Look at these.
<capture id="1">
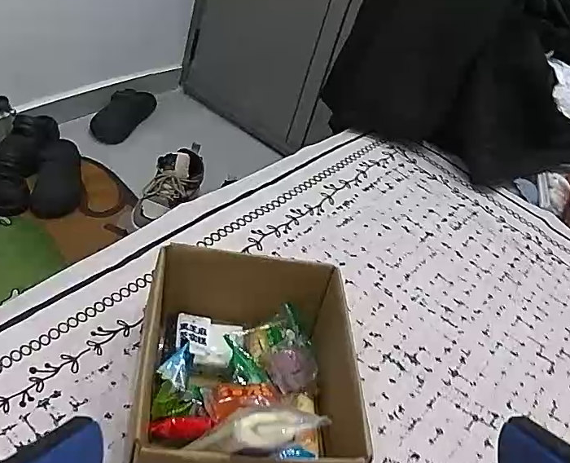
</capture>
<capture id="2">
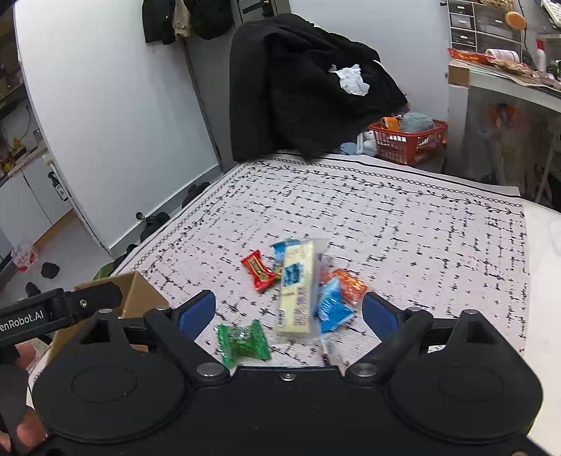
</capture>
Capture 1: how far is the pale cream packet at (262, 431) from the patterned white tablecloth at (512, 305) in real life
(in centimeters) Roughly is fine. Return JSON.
{"result_cm": 43}
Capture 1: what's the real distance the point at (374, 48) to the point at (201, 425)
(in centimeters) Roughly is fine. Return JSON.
{"result_cm": 66}
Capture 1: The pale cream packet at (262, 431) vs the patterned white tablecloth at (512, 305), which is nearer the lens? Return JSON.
{"result": "pale cream packet"}
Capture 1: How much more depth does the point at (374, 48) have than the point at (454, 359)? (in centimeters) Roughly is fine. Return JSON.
{"result_cm": 31}
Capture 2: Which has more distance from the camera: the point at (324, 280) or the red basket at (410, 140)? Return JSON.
{"result": "red basket at (410, 140)"}
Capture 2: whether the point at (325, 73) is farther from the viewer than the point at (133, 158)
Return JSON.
{"result": false}
